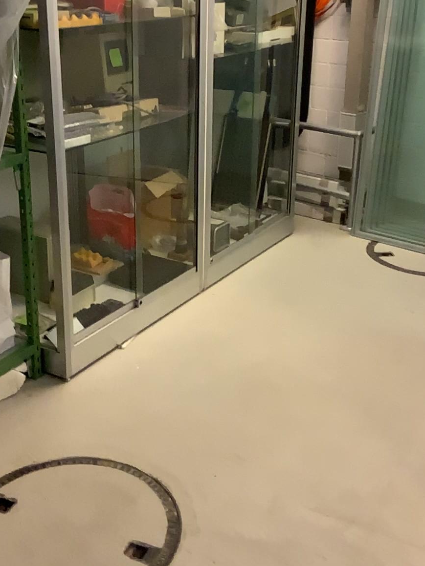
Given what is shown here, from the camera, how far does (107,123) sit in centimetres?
307

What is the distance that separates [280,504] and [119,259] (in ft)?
5.38

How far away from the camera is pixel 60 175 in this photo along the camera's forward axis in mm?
2851

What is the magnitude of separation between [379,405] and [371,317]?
2.43ft

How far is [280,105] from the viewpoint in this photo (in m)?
4.59

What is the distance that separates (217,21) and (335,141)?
1.57m

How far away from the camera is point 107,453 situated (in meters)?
2.59

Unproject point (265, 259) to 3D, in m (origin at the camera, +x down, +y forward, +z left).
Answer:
(-0.13, 4.17, -0.28)

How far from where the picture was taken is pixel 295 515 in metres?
2.34

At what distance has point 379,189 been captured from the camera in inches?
193

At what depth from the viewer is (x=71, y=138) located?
2914mm

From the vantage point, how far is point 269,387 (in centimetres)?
299

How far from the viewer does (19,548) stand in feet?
7.16

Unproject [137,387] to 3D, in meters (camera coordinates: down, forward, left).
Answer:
(0.39, 2.99, 0.29)

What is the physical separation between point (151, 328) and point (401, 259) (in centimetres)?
150

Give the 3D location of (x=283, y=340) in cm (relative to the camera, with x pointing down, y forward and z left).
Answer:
(24, 335, -30)
